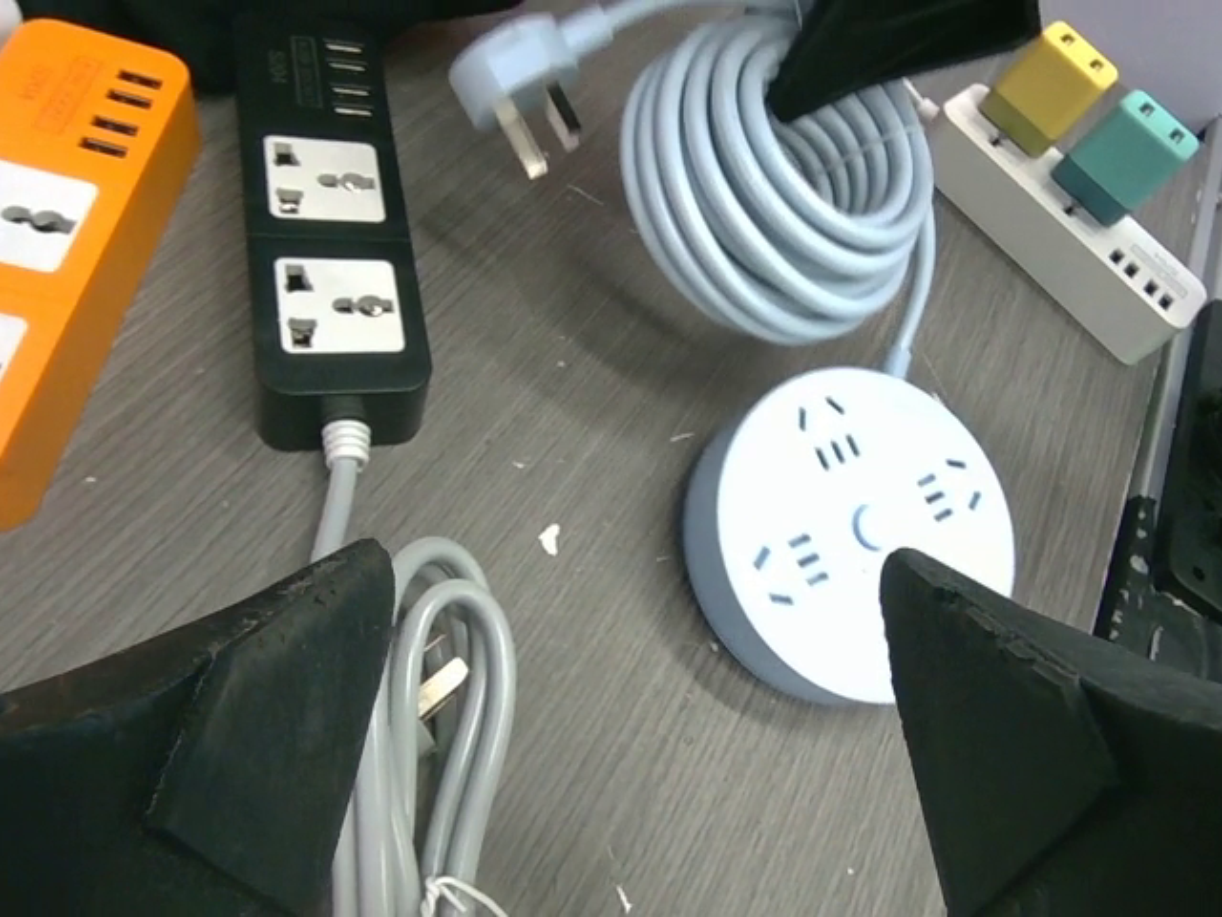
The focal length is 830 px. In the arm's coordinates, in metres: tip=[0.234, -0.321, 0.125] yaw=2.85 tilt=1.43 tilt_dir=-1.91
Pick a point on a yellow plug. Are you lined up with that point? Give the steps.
Yellow plug: at (1056, 77)
Going straight down, the gripper lands at: (526, 713)
Gap right in the picture: about 0.210 m
Gap up in the picture: about 0.286 m
Picture right, in the arm's axes = (cos(yaw), sin(yaw)) = (cos(2.85), sin(2.85)) = (-0.958, 0.287)
Picture up, in the arm's axes = (-sin(yaw), cos(yaw)) = (-0.287, -0.958)
Move = gap right * picture right + gap up * picture up = 0.210 * (-0.958, 0.287) + 0.286 * (-0.287, -0.958) = (-0.283, -0.214) m
Target = tip + move = (0.234, -0.321) + (-0.283, -0.214) = (-0.049, -0.535) m
Distance to move = sqrt((-0.283)^2 + (-0.214)^2) = 0.355 m
Lined up (within 0.02 m)? 0.355 >= 0.02, so no
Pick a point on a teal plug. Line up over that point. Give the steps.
Teal plug: at (1135, 151)
Going straight down, the gripper lands at: (526, 713)
Gap right in the picture: about 0.245 m
Gap up in the picture: about 0.252 m
Picture right, in the arm's axes = (cos(yaw), sin(yaw)) = (cos(2.85), sin(2.85)) = (-0.958, 0.287)
Picture up, in the arm's axes = (-sin(yaw), cos(yaw)) = (-0.287, -0.958)
Move = gap right * picture right + gap up * picture up = 0.245 * (-0.958, 0.287) + 0.252 * (-0.287, -0.958) = (-0.307, -0.171) m
Target = tip + move = (0.234, -0.321) + (-0.307, -0.171) = (-0.073, -0.492) m
Distance to move = sqrt((-0.307)^2 + (-0.171)^2) = 0.351 m
Lined up before the move (within 0.02 m)? 0.351 >= 0.02, so no
